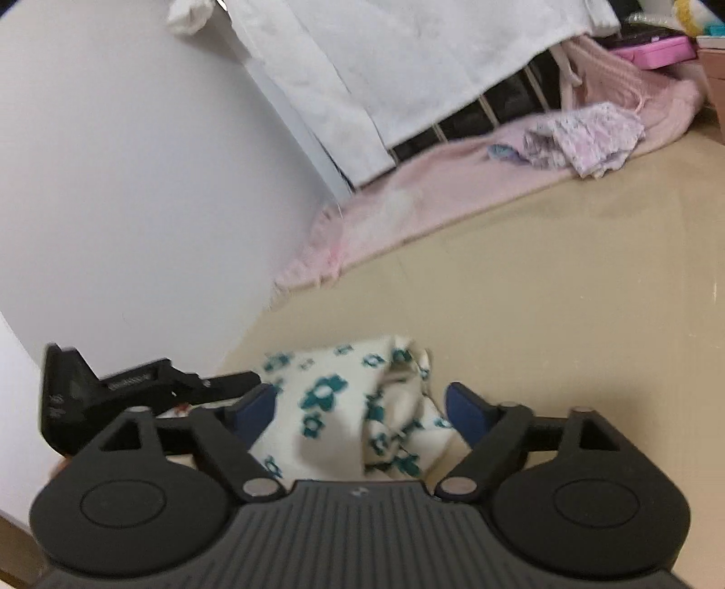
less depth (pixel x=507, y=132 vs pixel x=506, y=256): Pixel x=506, y=256
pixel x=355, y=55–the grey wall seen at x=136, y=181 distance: 54.0 cm
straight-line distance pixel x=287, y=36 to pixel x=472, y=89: 44.4 cm
